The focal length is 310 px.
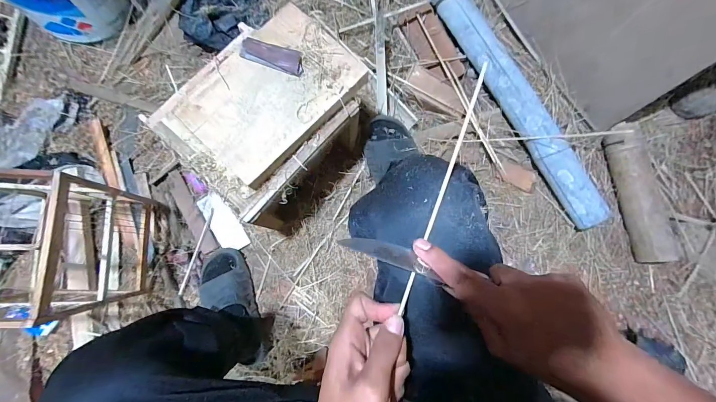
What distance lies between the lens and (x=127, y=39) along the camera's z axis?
0.829 m

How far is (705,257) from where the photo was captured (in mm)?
746

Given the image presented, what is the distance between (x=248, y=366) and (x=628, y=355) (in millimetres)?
746

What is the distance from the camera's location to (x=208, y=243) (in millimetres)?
777

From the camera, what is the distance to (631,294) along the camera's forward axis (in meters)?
0.751

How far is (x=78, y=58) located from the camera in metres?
0.835

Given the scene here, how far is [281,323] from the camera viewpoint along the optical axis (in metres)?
0.757

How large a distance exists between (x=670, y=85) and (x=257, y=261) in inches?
39.06

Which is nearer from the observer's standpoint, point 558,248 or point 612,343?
point 612,343

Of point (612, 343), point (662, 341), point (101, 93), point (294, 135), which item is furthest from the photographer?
point (101, 93)

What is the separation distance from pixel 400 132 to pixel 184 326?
55.7 centimetres

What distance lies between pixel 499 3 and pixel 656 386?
88.7 centimetres

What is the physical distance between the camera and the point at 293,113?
530mm

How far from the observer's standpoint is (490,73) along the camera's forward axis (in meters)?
0.760

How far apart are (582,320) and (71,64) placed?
119.4 cm

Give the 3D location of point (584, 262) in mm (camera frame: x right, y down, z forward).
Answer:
(552, 150, 764)

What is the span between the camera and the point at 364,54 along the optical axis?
2.773 ft

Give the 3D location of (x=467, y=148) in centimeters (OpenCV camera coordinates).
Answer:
(27.9, -13.4, 79.7)

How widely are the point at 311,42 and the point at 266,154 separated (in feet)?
0.703

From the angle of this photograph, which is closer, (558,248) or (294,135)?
(294,135)

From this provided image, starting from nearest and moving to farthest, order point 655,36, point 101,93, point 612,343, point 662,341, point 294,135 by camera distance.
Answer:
point 612,343, point 294,135, point 655,36, point 662,341, point 101,93

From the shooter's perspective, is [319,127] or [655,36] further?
[655,36]

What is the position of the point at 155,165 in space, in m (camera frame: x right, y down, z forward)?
(-0.514, -0.091, 0.794)
